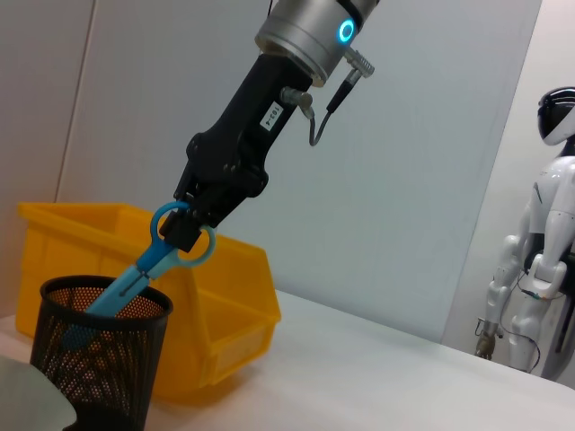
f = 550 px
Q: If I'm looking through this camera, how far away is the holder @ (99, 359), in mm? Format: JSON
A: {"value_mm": 326}
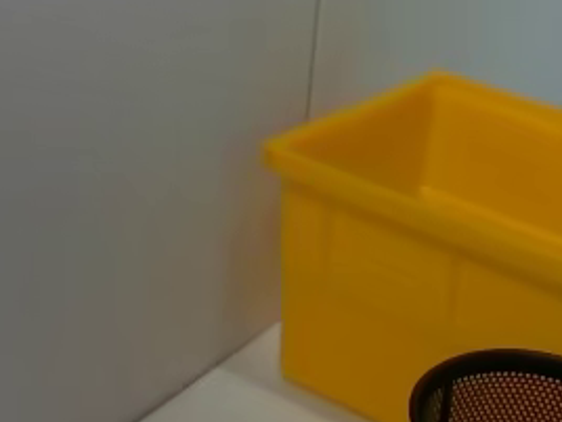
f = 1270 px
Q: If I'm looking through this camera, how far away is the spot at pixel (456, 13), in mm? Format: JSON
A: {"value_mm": 705}
